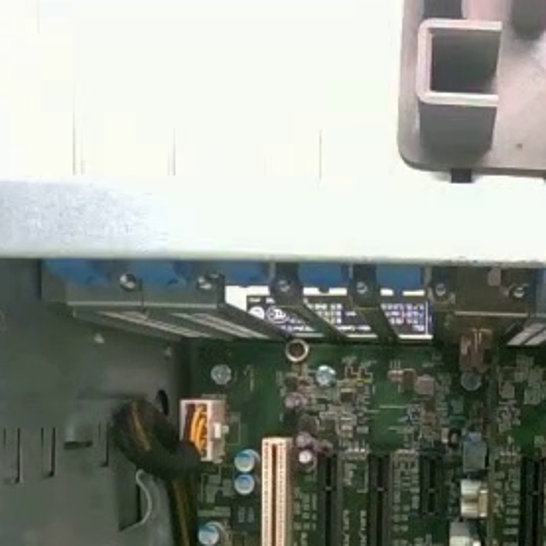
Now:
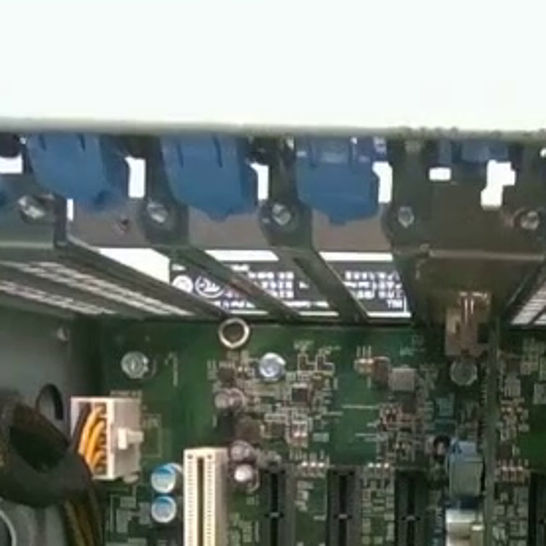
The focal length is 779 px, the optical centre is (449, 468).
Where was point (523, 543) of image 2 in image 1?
[516, 510]
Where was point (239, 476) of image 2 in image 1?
[302, 458]
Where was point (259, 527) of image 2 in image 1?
[316, 498]
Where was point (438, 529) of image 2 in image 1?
[452, 499]
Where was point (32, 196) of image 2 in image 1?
[205, 276]
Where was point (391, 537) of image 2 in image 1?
[416, 505]
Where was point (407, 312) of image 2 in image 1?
[428, 335]
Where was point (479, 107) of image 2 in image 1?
[489, 249]
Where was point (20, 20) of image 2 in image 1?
[242, 203]
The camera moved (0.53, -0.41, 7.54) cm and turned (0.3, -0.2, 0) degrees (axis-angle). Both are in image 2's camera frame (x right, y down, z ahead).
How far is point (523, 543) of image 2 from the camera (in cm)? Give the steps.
Same point in image 1: (516, 510)
Lens distortion: small
Without the rotation = (516, 510) rotated by (-0.3, 0.2, 0) degrees = (519, 514)
Parallax in y = 514 - 543 = -29 px
Pixels from centre = 514 - 468 = 46 px
Depth = (focal length · move down - pixels from centre · move ahead) / parallax = (779 · (-0.41) - 46 · 7.54) / (-29) = (-319.39 - 346.84) / (-29) = -666.23 / (-29) = 23.0 cm
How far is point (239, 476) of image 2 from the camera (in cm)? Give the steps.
Same point in image 1: (302, 458)
Lens distortion: small
Without the rotation = (302, 458) rotated by (-0.3, 0.2, 0) degrees = (305, 462)
Parallax in x = 305 - 239 = 66 px
Pixels from centre = 305 - 449 = -144 px
Depth = (focal length · move right - pixels from centre · move ahead) / parallax = (779 · 0.53 - (-144) · 7.54) / 66 = (412.87 - (-1085.76)) / 66 = 1498.63 / 66 = 22.7 cm
